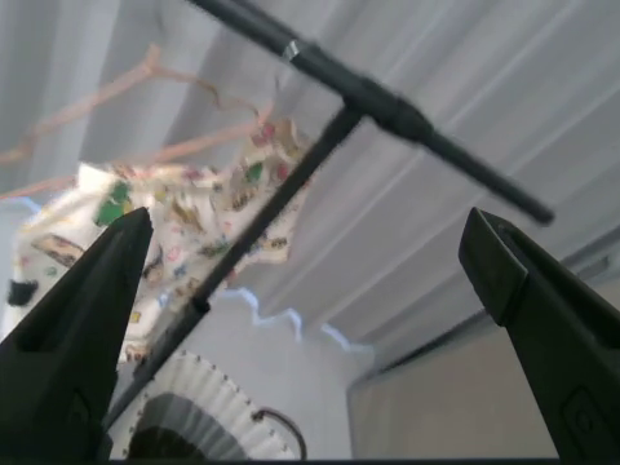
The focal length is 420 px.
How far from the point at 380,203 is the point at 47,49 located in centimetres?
98.2

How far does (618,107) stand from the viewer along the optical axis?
1126mm

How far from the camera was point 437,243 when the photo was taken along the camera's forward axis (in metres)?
1.432

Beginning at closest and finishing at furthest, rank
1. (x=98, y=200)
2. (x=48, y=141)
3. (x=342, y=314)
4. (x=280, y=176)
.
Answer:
(x=98, y=200), (x=280, y=176), (x=48, y=141), (x=342, y=314)

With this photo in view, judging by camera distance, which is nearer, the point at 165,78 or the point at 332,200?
the point at 165,78

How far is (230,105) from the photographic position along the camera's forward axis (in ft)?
3.409

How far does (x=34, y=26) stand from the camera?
904 mm

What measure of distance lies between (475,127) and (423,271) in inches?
22.75

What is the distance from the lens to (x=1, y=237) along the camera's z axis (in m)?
1.190

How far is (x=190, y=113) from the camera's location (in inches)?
40.57

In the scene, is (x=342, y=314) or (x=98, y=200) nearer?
(x=98, y=200)

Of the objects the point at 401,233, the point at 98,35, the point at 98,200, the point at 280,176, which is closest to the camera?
the point at 98,200

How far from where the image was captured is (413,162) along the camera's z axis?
1205mm

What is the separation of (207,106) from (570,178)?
105.0 centimetres

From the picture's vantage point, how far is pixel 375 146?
1171 mm

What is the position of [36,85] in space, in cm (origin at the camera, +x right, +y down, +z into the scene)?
(-70.4, -37.8, 101.8)

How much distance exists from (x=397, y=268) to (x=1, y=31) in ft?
4.340

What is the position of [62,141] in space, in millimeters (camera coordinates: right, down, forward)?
(-700, -258, 1127)

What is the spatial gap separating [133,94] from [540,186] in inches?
46.32

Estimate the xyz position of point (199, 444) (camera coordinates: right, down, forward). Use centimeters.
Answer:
(-27.4, 52.5, 101.3)

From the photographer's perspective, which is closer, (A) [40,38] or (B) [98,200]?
(B) [98,200]

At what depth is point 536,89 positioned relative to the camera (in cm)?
107.3

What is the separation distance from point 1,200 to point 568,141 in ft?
5.530
